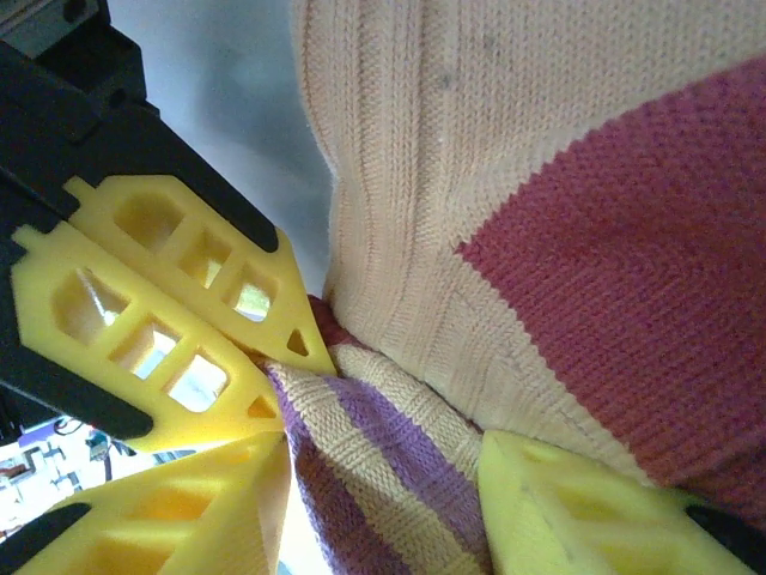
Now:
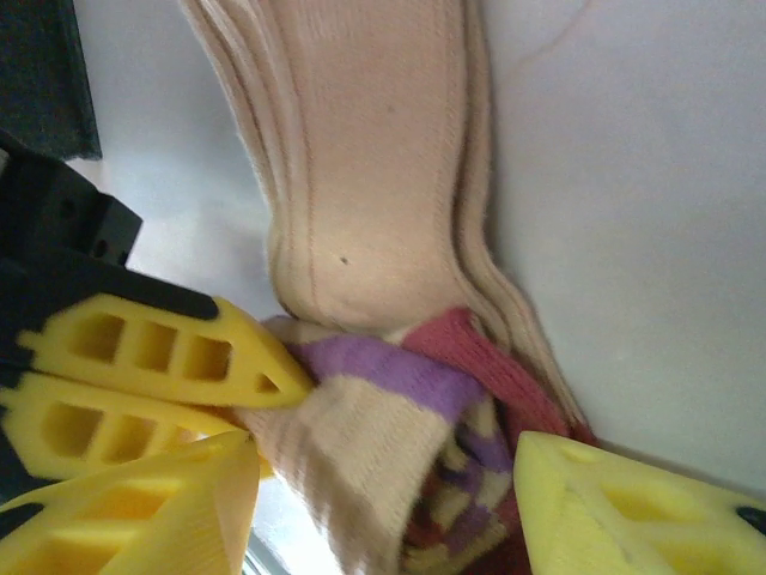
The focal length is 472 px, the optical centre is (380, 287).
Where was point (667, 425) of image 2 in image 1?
out of view
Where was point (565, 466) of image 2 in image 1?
on the gripper
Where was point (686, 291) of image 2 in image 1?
out of view
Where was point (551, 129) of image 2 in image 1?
out of view
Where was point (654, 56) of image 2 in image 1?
out of view
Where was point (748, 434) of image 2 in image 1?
out of view
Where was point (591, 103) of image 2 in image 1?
out of view
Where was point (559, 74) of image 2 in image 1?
out of view
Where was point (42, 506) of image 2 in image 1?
on the gripper
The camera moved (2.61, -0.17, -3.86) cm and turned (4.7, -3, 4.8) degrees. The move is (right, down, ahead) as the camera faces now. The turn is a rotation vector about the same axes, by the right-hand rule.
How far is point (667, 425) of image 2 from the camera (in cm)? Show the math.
In image 1: out of view, so can't triangulate
Depth by eye: about 8.2 cm
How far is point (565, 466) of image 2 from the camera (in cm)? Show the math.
In image 1: it moves with the camera, so can't triangulate
Depth by eye: about 7.5 cm
